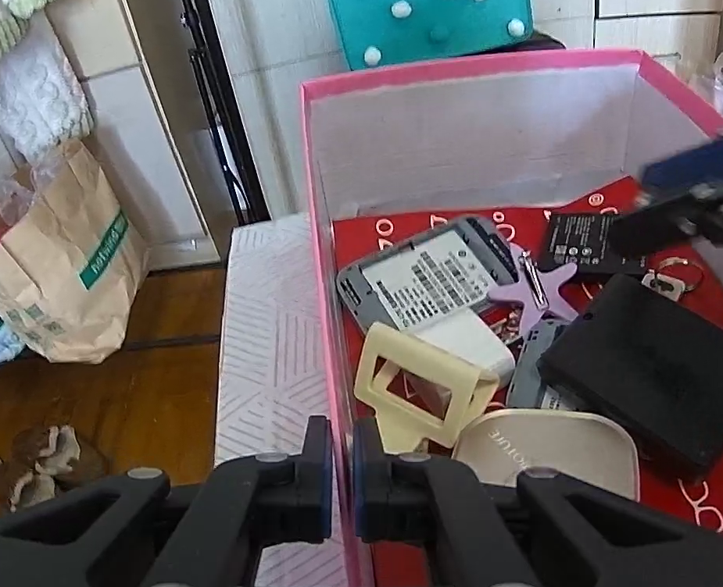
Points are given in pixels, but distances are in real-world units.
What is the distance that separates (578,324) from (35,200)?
2.931 feet

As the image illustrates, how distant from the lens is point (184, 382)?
3.736ft

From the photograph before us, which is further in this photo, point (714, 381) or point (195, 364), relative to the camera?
point (195, 364)

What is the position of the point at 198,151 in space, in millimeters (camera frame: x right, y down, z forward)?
(-363, -320, 1247)

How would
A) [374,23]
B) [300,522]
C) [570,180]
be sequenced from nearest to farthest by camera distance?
[300,522]
[570,180]
[374,23]

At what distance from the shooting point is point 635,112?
1.039ft

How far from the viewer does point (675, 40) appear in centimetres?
103.1

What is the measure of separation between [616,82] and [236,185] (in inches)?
43.05

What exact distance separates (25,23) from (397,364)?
3.043ft

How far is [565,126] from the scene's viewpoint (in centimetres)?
32.5

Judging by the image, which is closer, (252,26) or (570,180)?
(570,180)

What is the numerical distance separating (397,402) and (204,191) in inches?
45.15

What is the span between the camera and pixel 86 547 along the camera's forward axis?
6.6 centimetres

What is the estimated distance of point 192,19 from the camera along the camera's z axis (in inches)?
35.05

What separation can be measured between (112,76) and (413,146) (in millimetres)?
923

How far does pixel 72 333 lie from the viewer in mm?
951

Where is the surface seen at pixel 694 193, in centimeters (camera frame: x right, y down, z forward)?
(11.0, -3.3, 16.9)

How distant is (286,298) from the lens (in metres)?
0.329

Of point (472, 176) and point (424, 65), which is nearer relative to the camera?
point (424, 65)

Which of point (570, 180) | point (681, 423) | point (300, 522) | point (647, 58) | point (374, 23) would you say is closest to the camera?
point (300, 522)

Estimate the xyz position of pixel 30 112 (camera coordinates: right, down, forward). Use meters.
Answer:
(-0.605, -0.336, 0.914)

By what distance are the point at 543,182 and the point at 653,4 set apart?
933 mm

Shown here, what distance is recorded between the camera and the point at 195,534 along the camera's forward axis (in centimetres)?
7.2
